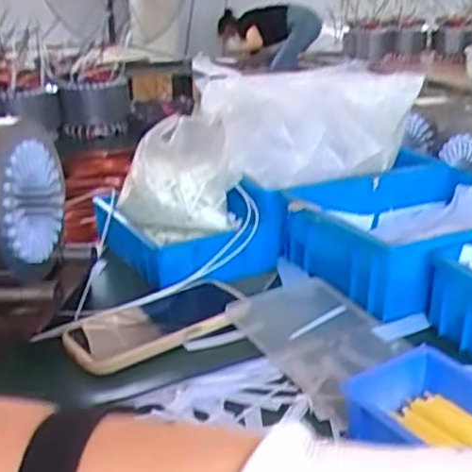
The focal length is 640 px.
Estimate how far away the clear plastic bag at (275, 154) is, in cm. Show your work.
Edges: (137, 148), (396, 158)
Physical size ≈ 30.6 cm
Size in the image = √((396 - 137)² + (158 - 148)²) = 259 px
Depth = focal length × physical size / size in the image = 640 × 30.6 / 259 = 75.6 cm
